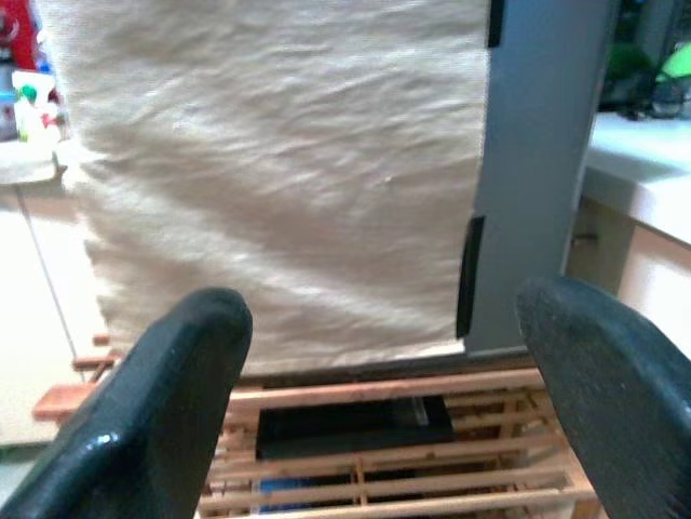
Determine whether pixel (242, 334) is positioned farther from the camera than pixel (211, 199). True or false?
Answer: False.
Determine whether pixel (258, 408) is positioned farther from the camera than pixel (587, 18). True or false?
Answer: True.
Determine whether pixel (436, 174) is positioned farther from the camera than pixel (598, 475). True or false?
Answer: True.
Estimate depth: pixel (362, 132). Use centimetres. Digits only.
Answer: 32
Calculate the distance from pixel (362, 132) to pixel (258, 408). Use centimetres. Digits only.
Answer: 27
